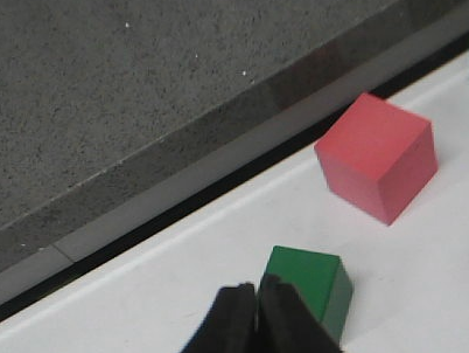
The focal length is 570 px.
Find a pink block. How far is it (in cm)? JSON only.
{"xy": [377, 154], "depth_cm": 39.6}
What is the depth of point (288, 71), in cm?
42.8
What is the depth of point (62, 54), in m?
0.54
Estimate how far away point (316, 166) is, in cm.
48.5
